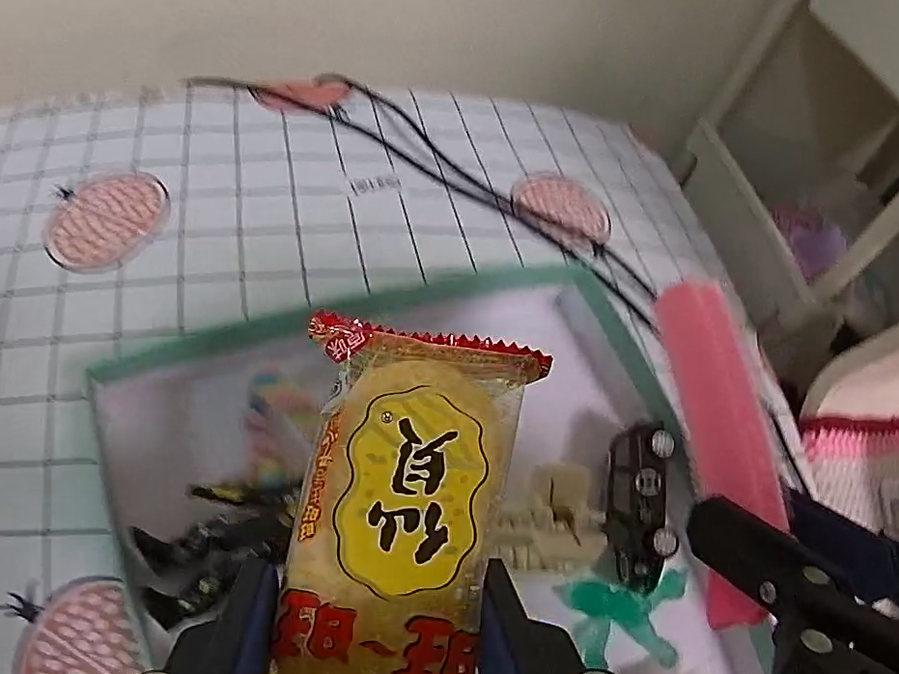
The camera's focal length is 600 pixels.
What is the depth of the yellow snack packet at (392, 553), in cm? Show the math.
Actual size ≈ 3.7 cm
Opposite edges: (293, 534), (484, 571)
Size in the image = √((484 - 293)² + (571 - 534)²) = 195 px
Depth = focal length · actual size / size in the image = 600 · 3.7 / 195 = 11.4 cm
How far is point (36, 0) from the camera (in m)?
0.274
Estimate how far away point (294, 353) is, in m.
0.245
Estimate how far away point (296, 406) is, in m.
0.237
